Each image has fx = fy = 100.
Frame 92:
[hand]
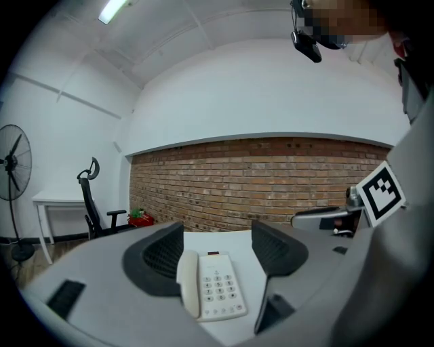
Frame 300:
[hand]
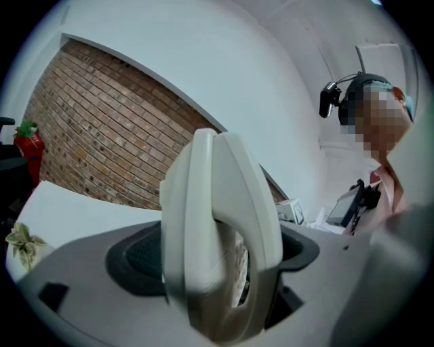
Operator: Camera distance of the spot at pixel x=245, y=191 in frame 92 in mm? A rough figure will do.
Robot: 808 millimetres or so.
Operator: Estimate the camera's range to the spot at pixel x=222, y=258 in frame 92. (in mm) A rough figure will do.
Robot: It's about 273 millimetres away.
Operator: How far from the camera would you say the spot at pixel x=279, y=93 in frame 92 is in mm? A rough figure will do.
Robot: I'd estimate 640 millimetres.
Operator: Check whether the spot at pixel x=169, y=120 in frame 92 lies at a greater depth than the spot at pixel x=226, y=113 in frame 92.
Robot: Yes
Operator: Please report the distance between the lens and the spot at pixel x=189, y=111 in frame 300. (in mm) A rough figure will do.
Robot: That's 648 millimetres.
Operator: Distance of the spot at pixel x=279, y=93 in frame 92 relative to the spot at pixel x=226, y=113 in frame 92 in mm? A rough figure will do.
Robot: approx 478 millimetres
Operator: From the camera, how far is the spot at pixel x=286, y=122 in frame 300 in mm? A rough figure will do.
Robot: Close to 880 millimetres.
